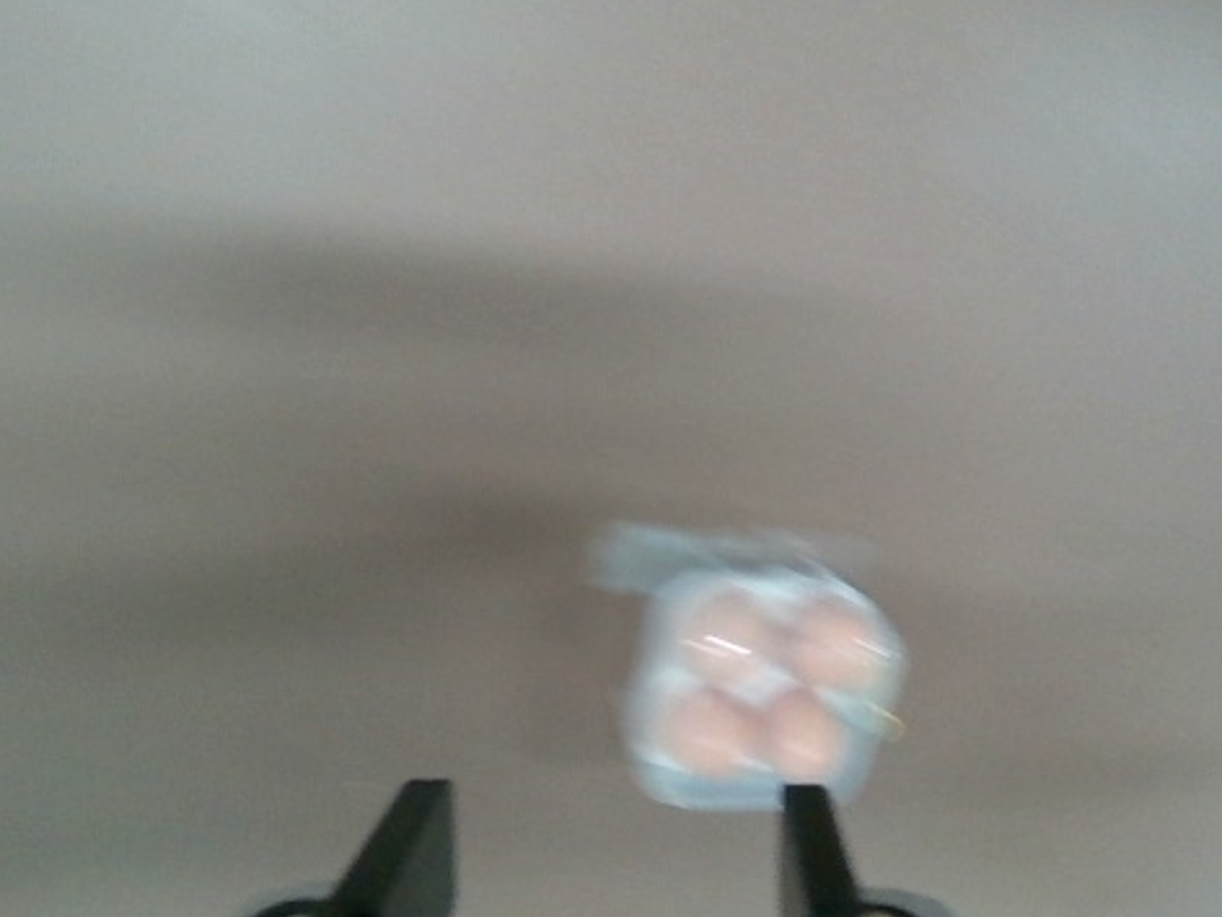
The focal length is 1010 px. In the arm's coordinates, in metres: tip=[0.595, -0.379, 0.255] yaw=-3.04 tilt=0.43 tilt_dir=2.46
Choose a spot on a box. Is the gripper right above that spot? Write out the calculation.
Box: pixel (759, 690)
Going straight down, the gripper lands at: (442, 376)
Error right in the image ≈ 0.123 m
Error up in the image ≈ -0.154 m
Image right, in the arm's axes = (cos(yaw), sin(yaw)) = (cos(-3.04), sin(-3.04)) = (-0.995, -0.101)
Image up, in the arm's axes = (-sin(yaw), cos(yaw)) = (0.101, -0.995)
Move = error right · image right + error up · image up = 0.123 · (-0.995, -0.101) + (-0.154) · (0.101, -0.995) = (-0.138, 0.141) m
Goal = tip + move = (0.595, -0.379) + (-0.138, 0.141) = (0.457, -0.238) m
Length of the move = √((-0.138)² + 0.141²) = 0.197 m
Lined up (within 0.02 m)? 0.197 ≥ 0.02, so no
